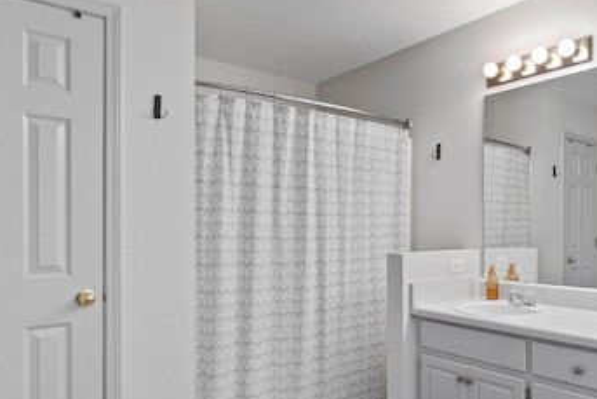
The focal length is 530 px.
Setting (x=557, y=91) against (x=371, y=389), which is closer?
(x=557, y=91)

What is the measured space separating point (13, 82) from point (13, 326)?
0.90 m

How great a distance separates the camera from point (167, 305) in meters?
2.48

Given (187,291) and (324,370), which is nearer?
(187,291)

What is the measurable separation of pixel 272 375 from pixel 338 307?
1.76 feet

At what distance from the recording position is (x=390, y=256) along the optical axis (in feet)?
8.75

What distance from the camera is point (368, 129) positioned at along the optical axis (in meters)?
3.27

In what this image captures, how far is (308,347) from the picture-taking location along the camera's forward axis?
118 inches

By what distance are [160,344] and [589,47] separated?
2.41 meters

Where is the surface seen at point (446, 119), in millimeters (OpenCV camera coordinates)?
(923, -496, 3220)

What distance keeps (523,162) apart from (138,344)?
80.8 inches

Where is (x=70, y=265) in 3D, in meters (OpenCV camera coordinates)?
(-0.87, 0.27, 2.29)

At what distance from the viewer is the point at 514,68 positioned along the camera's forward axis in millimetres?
2748

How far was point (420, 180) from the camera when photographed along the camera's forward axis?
3433mm

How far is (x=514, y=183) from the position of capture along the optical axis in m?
2.77

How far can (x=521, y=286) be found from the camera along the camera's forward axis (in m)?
2.64

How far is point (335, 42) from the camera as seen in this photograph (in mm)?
3524

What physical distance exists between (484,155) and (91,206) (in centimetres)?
199

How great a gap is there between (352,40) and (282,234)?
1.37m

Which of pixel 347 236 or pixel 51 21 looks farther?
pixel 347 236

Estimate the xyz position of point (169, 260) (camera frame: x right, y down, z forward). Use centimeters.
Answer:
(-54, 27, 249)
